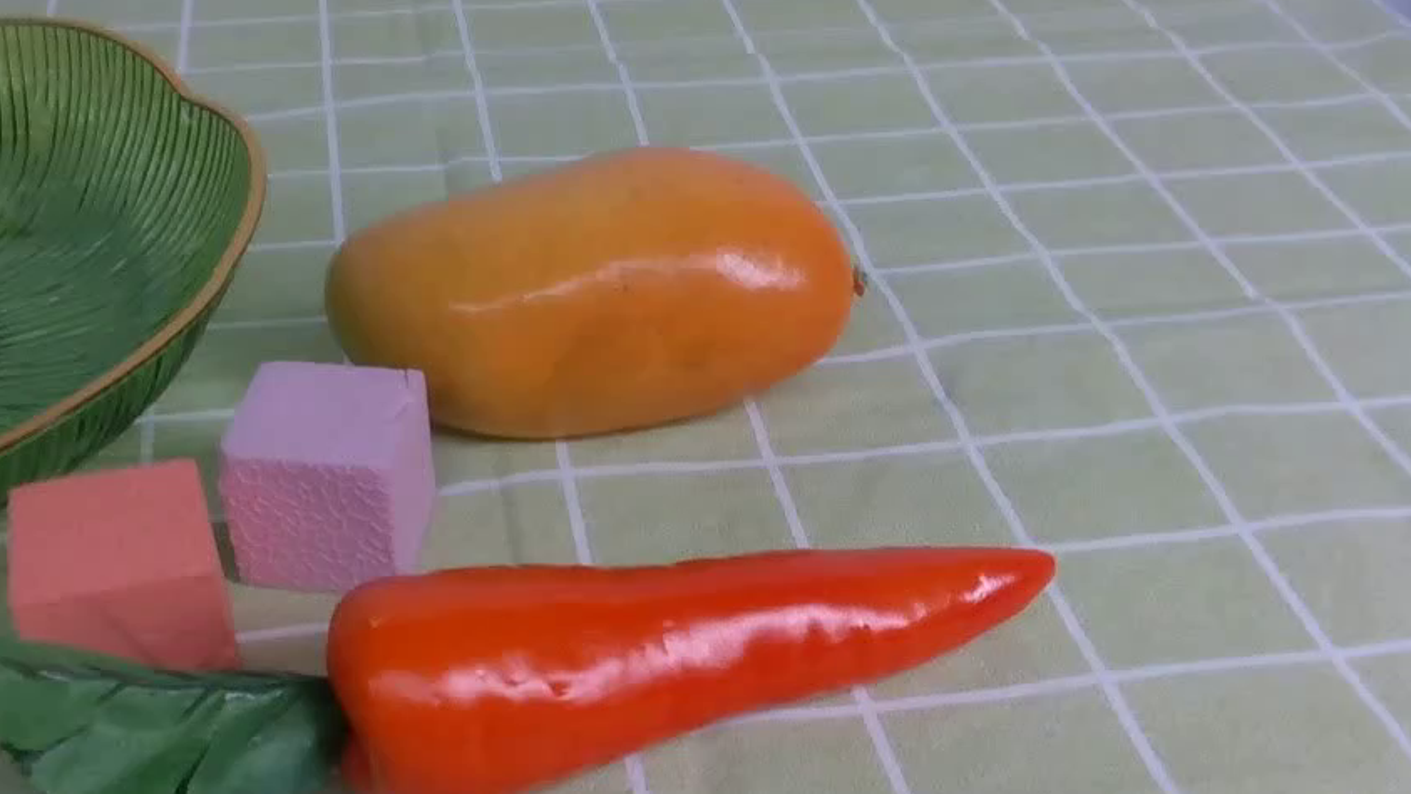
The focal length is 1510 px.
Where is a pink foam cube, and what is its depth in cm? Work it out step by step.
Position in the image: (112, 565)
Endpoints: (7, 590), (219, 560)
Apparent size = sqrt((219 - 7)**2 + (590 - 560)**2) = 214 px
Actual size ~ 3.8 cm
Distance from the camera = focal length * actual size / apparent size = 1510 * 3.8 / 214 = 26.8 cm
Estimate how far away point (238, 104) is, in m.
0.503
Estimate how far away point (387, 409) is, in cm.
31.3
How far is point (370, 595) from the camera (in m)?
0.270
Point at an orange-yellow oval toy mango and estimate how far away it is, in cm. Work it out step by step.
Position in the image: (588, 288)
Endpoints: (345, 351), (845, 245)
Apparent size = sqrt((845 - 345)**2 + (351 - 245)**2) = 511 px
Actual size ~ 12.0 cm
Distance from the camera = focal length * actual size / apparent size = 1510 * 12.0 / 511 = 35.5 cm
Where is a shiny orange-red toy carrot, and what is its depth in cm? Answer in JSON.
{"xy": [656, 664], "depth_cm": 27.6}
